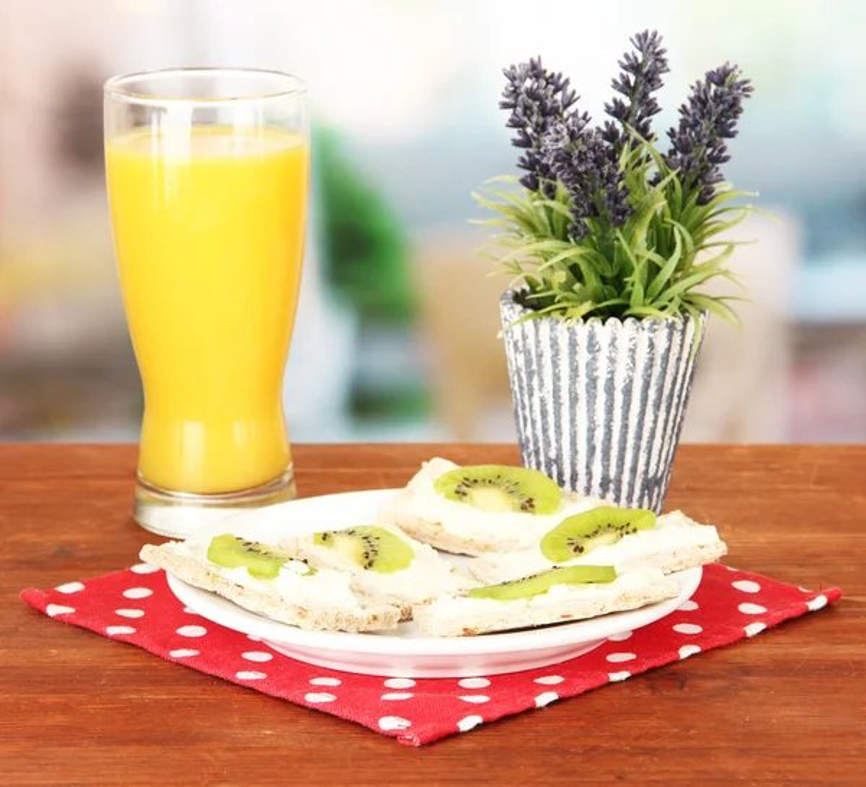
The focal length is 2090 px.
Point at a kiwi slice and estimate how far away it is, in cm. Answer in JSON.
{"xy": [546, 582], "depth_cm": 69.8}
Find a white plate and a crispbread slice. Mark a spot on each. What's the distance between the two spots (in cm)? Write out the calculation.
White plate: at (407, 637), depth: about 70.1 cm
Crispbread slice: at (537, 611), depth: about 68.6 cm
Offset across the image: about 4.4 cm
Depth offset = 70.1 - 68.6 = 1.5 cm
Total distance = sqrt(offset across the image^2 + depth offset^2) = sqrt(4.4^2 + 1.5^2) = 4.6 cm
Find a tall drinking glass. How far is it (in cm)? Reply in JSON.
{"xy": [210, 277], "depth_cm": 85.1}
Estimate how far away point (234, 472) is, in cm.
87.3
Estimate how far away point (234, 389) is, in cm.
87.4
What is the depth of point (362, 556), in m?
0.74
